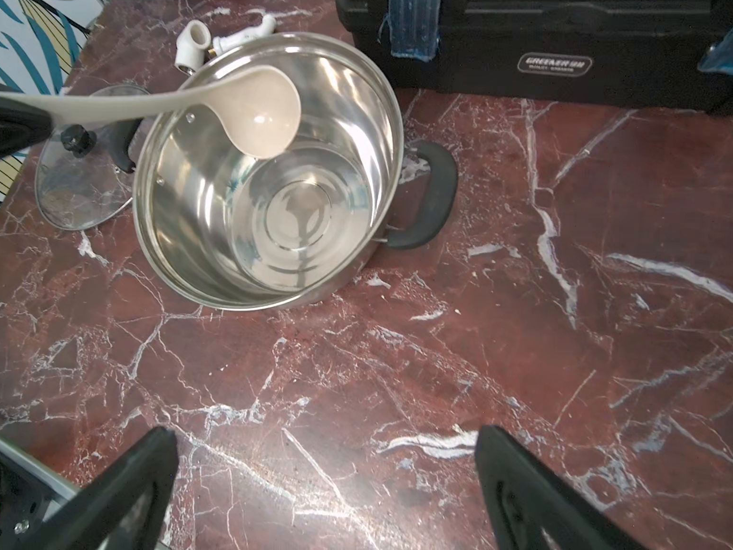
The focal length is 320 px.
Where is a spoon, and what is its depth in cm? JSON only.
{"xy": [255, 103], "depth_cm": 32.2}
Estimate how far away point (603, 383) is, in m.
0.28
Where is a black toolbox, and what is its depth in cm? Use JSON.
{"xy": [610, 42], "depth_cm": 27.2}
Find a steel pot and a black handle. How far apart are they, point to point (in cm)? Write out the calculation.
Steel pot: pixel (258, 234), depth ≈ 40.2 cm
Black handle: pixel (439, 196), depth ≈ 22.9 cm
Gap in the image plane ≈ 16.3 cm
Depth gap = 40.2 - 22.9 = 17.3 cm
Straight-line distance = sqrt(gap in the image plane^2 + depth gap^2) = sqrt(16.3^2 + 17.3^2) = 23.8 cm
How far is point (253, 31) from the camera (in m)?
0.47
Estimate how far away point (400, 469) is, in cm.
29.8
